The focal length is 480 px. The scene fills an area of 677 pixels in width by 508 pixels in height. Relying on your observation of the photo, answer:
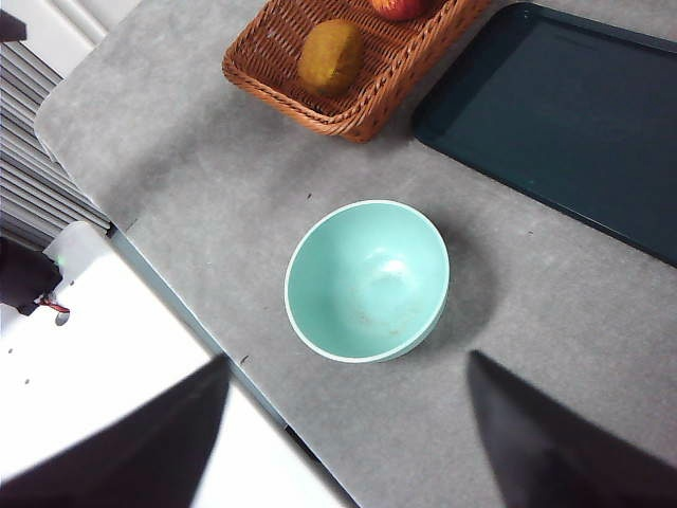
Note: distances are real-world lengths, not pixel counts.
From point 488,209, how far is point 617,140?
0.104 meters

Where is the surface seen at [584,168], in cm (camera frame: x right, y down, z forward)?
(17.6, -6.2, 35.6)

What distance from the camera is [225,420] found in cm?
38.0

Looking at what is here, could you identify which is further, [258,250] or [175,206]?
[175,206]

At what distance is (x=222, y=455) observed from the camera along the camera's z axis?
36.8cm

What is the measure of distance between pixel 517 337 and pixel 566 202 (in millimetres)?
106

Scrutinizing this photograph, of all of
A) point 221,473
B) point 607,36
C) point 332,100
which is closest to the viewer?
point 221,473

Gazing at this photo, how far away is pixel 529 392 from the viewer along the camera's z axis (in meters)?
0.098

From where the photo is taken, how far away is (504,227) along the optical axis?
364 mm

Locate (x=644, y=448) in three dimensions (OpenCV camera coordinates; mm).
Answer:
(173, 114, 278)

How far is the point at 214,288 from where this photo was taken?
43.9 centimetres

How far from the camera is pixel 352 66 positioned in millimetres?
439

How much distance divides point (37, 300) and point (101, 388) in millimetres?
139

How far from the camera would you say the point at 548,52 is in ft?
1.341

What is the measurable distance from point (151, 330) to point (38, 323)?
0.501 feet

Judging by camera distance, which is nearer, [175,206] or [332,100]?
[332,100]

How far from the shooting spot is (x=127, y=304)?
18.39 inches
